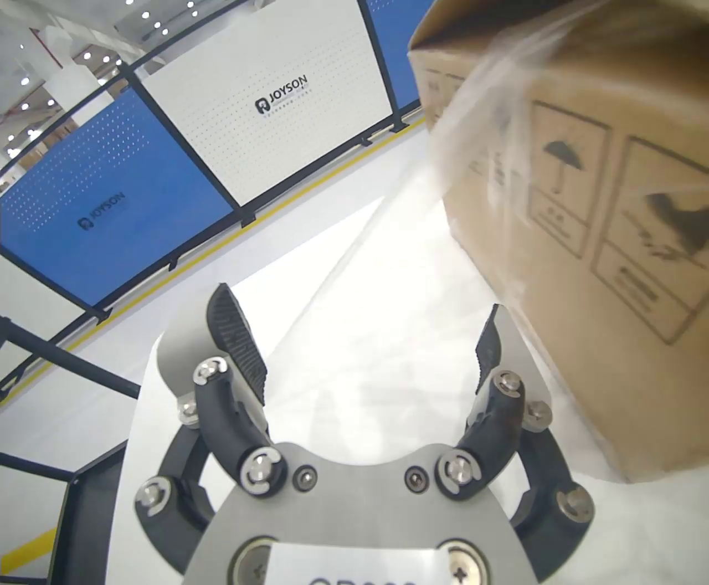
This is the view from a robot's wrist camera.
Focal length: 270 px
<question>The spot at pixel x=170, y=306 — depth?</question>
<answer>1.76 m</answer>
<question>How far is the spot at pixel x=376, y=349 located from the spot at pixel x=434, y=381?</question>
<answer>0.06 m</answer>
<question>What's the straight distance from the spot at pixel x=435, y=414 over to the spot at pixel x=170, y=306?</question>
<answer>2.09 m</answer>
<question>Is distance camera to the spot at pixel x=75, y=394 smaller than 0.6 m? (yes/no)</question>
<answer>no</answer>
